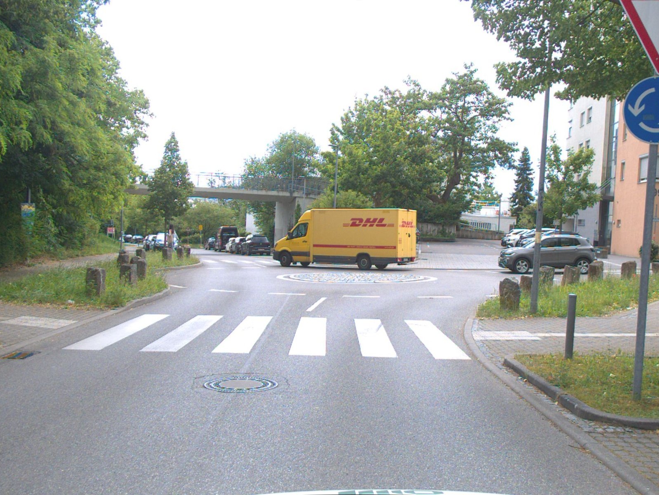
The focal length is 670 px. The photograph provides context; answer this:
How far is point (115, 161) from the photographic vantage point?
17.9 meters

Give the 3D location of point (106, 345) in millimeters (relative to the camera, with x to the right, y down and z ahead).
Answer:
(-3040, 1281, 9237)

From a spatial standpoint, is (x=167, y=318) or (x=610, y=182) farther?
(x=610, y=182)

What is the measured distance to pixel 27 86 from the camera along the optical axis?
546 inches

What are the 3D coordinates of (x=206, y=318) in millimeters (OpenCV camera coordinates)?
(-2263, 1236, 12348)

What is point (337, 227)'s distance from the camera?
3090 cm

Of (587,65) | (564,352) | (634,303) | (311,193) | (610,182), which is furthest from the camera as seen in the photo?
(311,193)

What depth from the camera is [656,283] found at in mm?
18165

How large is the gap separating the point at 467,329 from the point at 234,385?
5.69m

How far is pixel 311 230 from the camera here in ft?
104

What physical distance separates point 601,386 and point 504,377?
1.27 metres

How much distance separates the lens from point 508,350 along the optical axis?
9.45m

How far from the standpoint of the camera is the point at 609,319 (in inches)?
498

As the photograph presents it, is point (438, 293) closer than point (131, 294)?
No

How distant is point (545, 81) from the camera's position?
8.22 meters

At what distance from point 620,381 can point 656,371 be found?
73cm

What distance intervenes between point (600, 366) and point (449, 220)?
180ft

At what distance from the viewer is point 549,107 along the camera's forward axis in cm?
1328

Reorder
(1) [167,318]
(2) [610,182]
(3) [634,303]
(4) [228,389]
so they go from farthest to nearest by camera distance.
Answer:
(2) [610,182]
(3) [634,303]
(1) [167,318]
(4) [228,389]

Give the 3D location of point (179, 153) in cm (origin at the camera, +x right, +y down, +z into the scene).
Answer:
(-912, -544, 4089)

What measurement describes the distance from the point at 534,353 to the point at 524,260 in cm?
2007

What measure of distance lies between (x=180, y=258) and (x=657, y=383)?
24.8 metres
